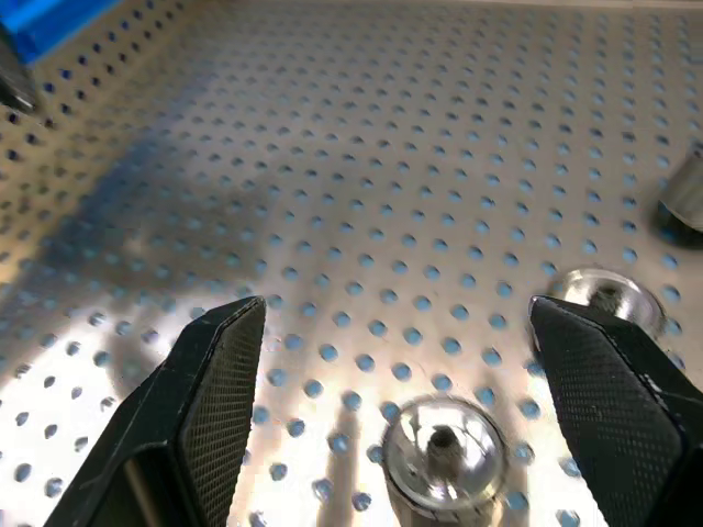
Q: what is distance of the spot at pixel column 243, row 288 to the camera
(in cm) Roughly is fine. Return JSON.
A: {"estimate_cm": 21}
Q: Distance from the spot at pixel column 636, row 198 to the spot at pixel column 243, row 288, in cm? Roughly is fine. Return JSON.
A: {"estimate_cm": 20}
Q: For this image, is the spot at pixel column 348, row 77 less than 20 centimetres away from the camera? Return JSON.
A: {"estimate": false}
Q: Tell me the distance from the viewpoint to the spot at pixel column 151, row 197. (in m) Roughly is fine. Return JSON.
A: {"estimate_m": 0.26}
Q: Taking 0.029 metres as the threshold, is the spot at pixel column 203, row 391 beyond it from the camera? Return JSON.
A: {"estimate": true}
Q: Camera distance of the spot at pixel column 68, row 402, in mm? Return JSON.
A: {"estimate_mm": 184}
